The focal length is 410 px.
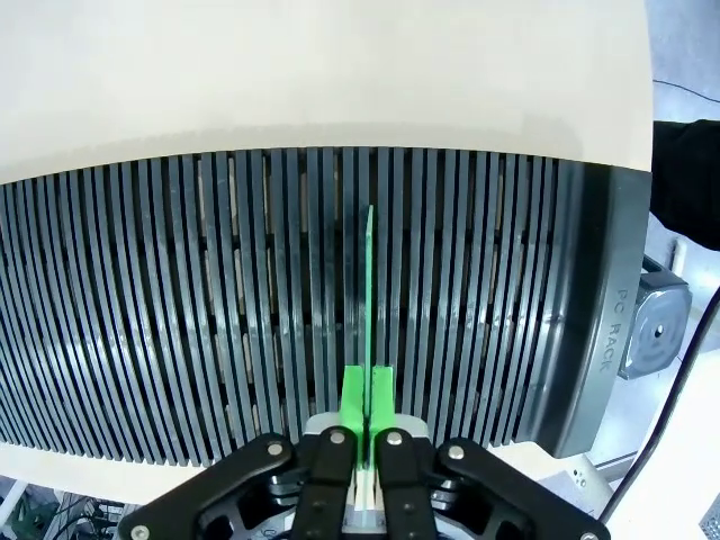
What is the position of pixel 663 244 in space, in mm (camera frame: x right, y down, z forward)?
(1187, -141, 1252)

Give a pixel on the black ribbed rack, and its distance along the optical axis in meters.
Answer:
(168, 325), 0.188 meters

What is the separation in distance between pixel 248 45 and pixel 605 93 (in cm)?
20.8

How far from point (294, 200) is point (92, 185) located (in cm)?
10.2

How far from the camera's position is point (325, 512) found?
76mm

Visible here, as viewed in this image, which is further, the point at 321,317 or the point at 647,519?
the point at 647,519

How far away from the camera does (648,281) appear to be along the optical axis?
2.764ft

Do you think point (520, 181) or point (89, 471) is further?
point (89, 471)

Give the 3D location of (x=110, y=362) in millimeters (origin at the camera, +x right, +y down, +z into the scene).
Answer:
(-138, 46, 191)

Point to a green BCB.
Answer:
[369,280]

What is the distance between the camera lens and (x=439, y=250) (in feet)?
0.634

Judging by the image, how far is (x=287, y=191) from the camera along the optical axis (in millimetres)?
174

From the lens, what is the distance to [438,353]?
0.206m

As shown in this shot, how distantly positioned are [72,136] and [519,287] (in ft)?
0.844

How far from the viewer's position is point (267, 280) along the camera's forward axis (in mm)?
186

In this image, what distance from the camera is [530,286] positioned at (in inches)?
7.97

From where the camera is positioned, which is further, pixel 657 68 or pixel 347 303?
pixel 657 68

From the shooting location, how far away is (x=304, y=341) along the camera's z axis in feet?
0.648

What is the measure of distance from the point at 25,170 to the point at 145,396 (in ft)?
0.501
